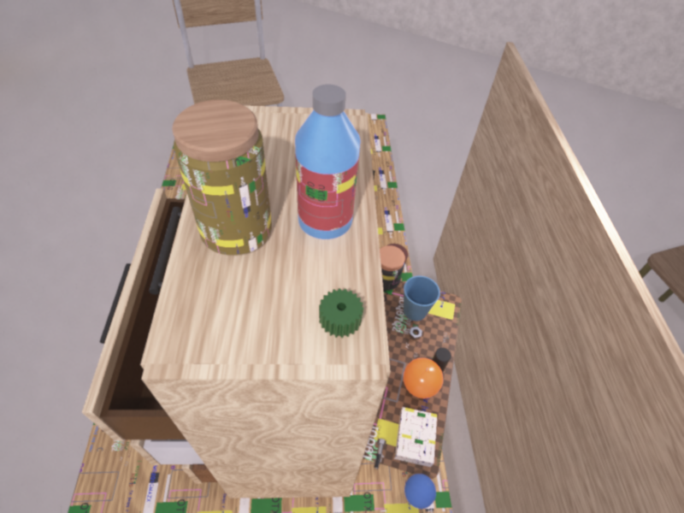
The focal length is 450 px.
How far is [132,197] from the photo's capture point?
2.430 meters

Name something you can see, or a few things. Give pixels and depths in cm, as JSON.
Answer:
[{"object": "cup", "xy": [420, 295], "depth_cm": 109.1}, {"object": "jar", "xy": [224, 174], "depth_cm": 39.7}, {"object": "bottle", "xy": [327, 166], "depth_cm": 42.9}, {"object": "cylinder", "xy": [442, 357], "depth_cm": 94.7}]

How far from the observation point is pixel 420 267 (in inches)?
88.21

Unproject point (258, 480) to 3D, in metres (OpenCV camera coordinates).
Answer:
(-0.133, 0.358, 0.725)

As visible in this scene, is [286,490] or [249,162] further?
[286,490]

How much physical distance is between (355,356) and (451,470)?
4.842ft

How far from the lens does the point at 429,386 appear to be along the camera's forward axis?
2.992 ft

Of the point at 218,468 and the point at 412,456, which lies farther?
the point at 412,456

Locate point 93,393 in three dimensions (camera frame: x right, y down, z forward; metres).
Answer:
(-0.296, 0.163, 0.541)

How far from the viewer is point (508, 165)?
1.399 m

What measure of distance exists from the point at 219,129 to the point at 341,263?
187 mm

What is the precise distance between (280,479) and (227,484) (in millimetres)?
93

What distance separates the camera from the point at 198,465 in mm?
761

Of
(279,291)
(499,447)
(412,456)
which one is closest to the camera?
(279,291)

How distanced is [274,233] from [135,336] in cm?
27.5

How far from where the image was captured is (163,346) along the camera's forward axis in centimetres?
42.4

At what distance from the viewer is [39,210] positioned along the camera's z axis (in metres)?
2.342

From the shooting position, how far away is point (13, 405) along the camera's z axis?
5.691 ft
